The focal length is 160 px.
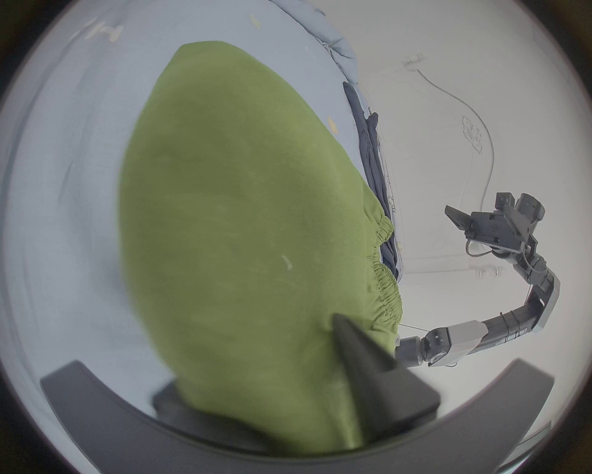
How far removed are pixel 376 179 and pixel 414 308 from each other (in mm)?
659

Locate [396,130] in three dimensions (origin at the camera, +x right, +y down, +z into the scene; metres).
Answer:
(0.579, -0.612, 0.717)

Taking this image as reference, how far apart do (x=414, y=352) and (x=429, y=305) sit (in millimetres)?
494

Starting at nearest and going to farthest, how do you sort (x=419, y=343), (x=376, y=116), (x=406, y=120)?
(x=419, y=343), (x=376, y=116), (x=406, y=120)

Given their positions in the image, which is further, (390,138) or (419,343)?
(390,138)

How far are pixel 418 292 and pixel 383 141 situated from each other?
85.2 centimetres

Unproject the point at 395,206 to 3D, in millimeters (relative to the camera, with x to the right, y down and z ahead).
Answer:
(529, -163, 756)

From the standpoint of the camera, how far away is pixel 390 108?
72.5 cm

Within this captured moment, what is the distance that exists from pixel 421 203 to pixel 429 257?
0.272m

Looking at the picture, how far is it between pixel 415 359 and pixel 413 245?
59.2 centimetres

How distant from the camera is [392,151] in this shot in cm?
74.7

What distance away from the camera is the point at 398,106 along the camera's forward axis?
68.5 cm

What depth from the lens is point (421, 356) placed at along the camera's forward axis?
0.867 ft

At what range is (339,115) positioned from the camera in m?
0.303

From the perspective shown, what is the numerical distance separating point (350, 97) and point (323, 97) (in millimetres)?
285

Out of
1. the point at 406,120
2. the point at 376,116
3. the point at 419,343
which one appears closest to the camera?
the point at 419,343

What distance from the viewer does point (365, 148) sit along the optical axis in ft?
1.293

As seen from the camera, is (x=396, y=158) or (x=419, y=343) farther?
(x=396, y=158)

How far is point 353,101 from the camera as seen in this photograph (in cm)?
41.0

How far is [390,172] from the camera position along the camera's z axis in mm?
762

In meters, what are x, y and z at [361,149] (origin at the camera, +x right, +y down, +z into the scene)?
(0.180, -0.239, 0.386)

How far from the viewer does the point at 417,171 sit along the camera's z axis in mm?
665
